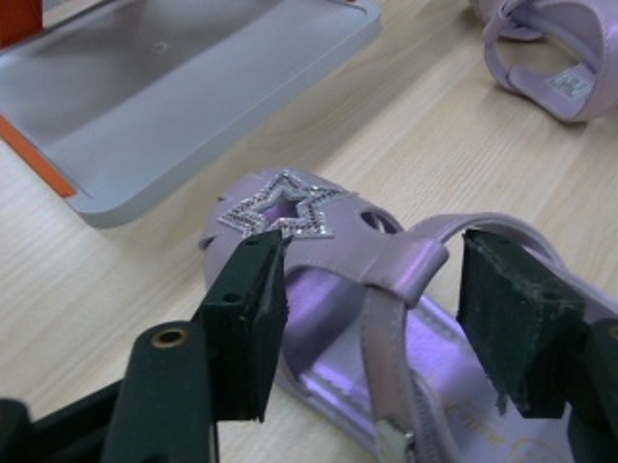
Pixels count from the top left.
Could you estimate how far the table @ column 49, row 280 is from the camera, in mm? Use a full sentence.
The camera is separated from the table @ column 49, row 280 by 207 mm.
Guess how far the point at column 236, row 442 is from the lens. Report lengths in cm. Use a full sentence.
In this image, the depth of the point at column 236, row 442 is roughly 14.6 cm.
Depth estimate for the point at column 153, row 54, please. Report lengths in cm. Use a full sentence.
The point at column 153, row 54 sits 31.3 cm from the camera.
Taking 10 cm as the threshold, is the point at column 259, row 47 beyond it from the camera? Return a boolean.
True
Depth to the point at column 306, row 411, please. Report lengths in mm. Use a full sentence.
From the viewpoint of this photo, the point at column 306, row 411 is 148 mm away.
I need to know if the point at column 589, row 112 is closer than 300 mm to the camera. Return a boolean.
True
